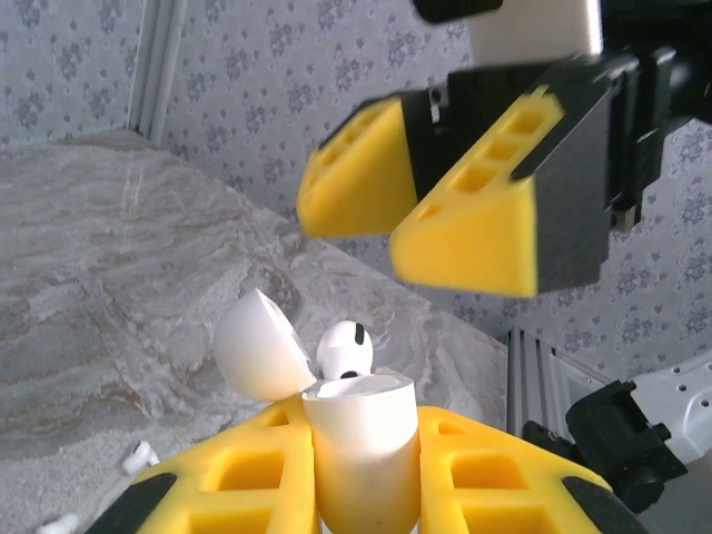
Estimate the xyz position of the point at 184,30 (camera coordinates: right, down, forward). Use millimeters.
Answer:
(-283, -379, 690)

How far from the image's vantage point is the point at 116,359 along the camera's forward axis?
37.7 centimetres

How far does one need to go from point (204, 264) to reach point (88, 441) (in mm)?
247

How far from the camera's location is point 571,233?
0.122 m

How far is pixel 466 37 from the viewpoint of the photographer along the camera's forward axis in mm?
584

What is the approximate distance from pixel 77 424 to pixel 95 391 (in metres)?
0.031

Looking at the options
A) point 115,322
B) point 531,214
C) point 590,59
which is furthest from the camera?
point 115,322

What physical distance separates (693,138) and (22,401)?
0.766 meters

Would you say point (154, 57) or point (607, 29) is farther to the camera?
point (154, 57)

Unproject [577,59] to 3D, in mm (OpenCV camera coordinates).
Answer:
(72, -70, 145)

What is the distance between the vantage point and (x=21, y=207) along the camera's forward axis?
473 mm

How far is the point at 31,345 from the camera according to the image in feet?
1.166

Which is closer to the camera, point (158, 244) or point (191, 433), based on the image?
point (191, 433)

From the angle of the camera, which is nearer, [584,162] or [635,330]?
[584,162]

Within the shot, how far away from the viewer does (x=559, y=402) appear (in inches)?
23.99

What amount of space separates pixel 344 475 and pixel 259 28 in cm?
72.1

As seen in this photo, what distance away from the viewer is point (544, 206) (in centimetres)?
11.1

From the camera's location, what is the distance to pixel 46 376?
34.0 cm

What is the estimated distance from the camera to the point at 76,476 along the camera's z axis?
0.295m

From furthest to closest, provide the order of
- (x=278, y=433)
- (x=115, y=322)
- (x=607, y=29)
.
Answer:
(x=115, y=322) → (x=607, y=29) → (x=278, y=433)

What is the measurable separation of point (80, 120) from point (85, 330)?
426 mm

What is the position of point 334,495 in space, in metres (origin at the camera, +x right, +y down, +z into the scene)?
(-0.005, 0.039, 0.074)

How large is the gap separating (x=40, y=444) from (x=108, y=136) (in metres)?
0.520
